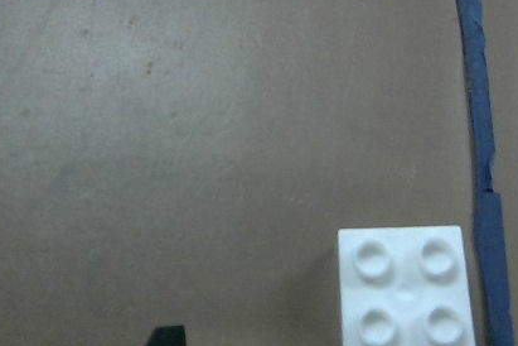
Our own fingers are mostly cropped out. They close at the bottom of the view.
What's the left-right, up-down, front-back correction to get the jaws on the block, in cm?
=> Right: 1.0 centimetres; up: 1.5 centimetres; back: 1.6 centimetres
